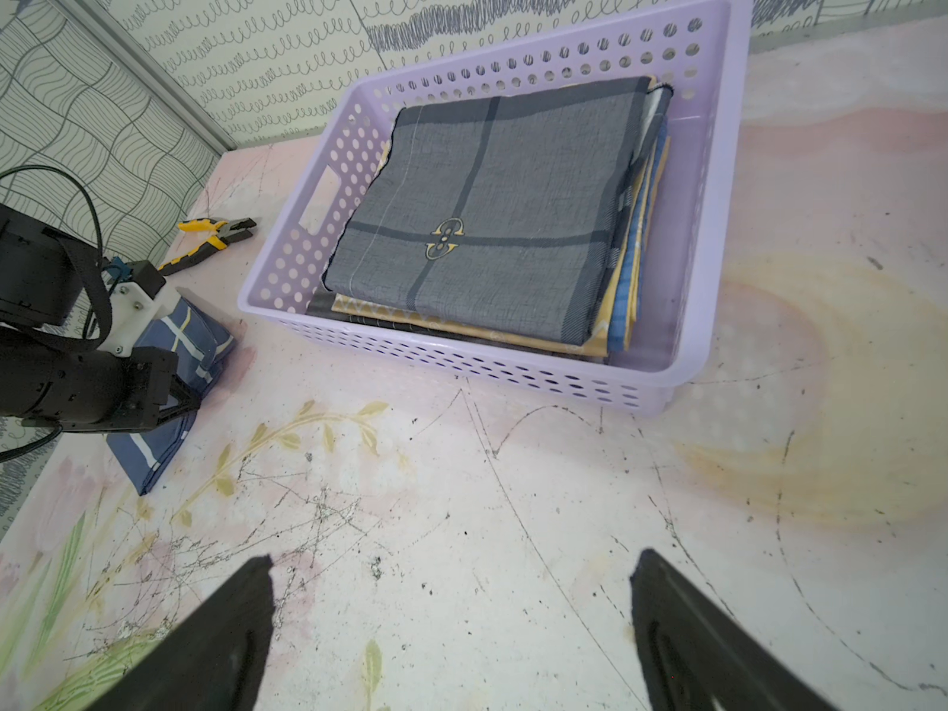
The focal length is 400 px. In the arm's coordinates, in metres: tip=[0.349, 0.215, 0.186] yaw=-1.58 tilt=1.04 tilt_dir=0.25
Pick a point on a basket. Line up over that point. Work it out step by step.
Basket: pixel (684, 42)
Spot straight below the gripper: (565, 590)
Error right in the picture ≈ 0.136 m
Error up in the picture ≈ 0.312 m
Picture right, in the arm's axes = (cos(yaw), sin(yaw)) = (cos(-1.58), sin(-1.58)) = (-0.009, -1.000)
Picture up, in the arm's axes = (-sin(yaw), cos(yaw)) = (1.000, -0.009)
Move = error right · picture right + error up · picture up = 0.136 · (-0.009, -1.000) + 0.312 · (1.000, -0.009) = (0.311, -0.139) m
New position = tip + move = (0.349, 0.215) + (0.311, -0.139) = (0.660, 0.076) m
Distance to move = √(0.311² + (-0.139)²) = 0.341 m
Lined up already (within 0.02 m)? 0.341 ≥ 0.02, so no
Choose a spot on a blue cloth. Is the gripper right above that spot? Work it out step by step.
Blue cloth: pixel (616, 332)
Spot straight below the gripper: (565, 590)
Error right in the picture ≈ 0.054 m
Error up in the picture ≈ 0.123 m
Picture right, in the arm's axes = (cos(yaw), sin(yaw)) = (cos(-1.58), sin(-1.58)) = (-0.009, -1.000)
Picture up, in the arm's axes = (-sin(yaw), cos(yaw)) = (1.000, -0.009)
Move = error right · picture right + error up · picture up = 0.054 · (-0.009, -1.000) + 0.123 · (1.000, -0.009) = (0.123, -0.055) m
New position = tip + move = (0.349, 0.215) + (0.123, -0.055) = (0.472, 0.160) m
Distance to move = √(0.123² + (-0.055)²) = 0.135 m
Lined up (within 0.02 m)? 0.135 ≥ 0.02, so no
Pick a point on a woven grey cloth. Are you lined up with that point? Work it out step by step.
Woven grey cloth: pixel (481, 230)
Spot straight below the gripper: (565, 590)
Error right in the picture ≈ -0.021 m
Error up in the picture ≈ 0.216 m
Picture right, in the arm's axes = (cos(yaw), sin(yaw)) = (cos(-1.58), sin(-1.58)) = (-0.009, -1.000)
Picture up, in the arm's axes = (-sin(yaw), cos(yaw)) = (1.000, -0.009)
Move = error right · picture right + error up · picture up = -0.021 · (-0.009, -1.000) + 0.216 · (1.000, -0.009) = (0.216, 0.019) m
New position = tip + move = (0.349, 0.215) + (0.216, 0.019) = (0.565, 0.234) m
Distance to move = √(0.216² + 0.019²) = 0.217 m
Lined up (within 0.02 m)? 0.217 ≥ 0.02, so no
